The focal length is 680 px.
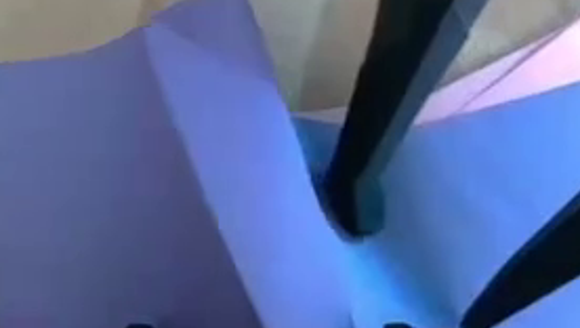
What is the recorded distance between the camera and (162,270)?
11.1 cm

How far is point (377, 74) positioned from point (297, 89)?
29mm

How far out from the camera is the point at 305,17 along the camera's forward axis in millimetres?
189

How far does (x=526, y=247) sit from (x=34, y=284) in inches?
3.80

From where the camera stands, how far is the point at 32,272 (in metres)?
0.110

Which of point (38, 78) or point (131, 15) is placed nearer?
point (38, 78)

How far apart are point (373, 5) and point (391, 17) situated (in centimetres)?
6.5

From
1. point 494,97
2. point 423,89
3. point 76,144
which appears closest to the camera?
point 76,144

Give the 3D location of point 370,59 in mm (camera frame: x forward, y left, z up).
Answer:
(147, -16, 21)

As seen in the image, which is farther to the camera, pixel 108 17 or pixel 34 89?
pixel 108 17

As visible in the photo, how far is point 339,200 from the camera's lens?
0.505 ft

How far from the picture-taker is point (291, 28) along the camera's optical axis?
184 mm

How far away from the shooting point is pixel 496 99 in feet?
0.685

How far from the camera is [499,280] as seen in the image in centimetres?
14.5

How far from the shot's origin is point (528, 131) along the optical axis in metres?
0.207

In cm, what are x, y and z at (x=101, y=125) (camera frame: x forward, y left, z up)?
(12.6, 3.5, 0.7)

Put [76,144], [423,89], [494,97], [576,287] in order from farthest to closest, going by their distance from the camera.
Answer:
[494,97], [576,287], [423,89], [76,144]

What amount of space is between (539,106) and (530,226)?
4.9 centimetres

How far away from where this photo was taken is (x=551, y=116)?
0.708 feet

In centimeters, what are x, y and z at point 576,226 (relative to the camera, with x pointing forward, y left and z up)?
(13.5, -5.4, -1.2)

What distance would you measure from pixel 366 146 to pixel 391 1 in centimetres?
2.9

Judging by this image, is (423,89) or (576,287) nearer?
(423,89)

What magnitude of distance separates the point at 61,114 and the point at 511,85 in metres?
0.142
